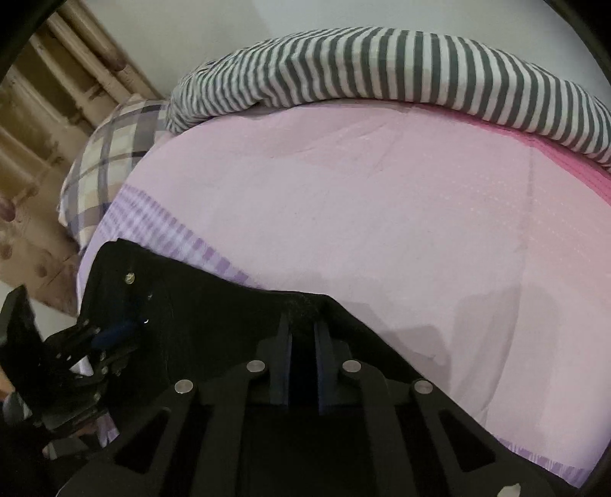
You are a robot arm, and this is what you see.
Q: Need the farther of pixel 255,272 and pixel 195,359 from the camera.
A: Pixel 255,272
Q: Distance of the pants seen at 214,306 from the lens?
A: 15.3 cm
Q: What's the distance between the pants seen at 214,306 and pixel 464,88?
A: 30.3 cm
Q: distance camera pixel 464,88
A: 14.6 cm
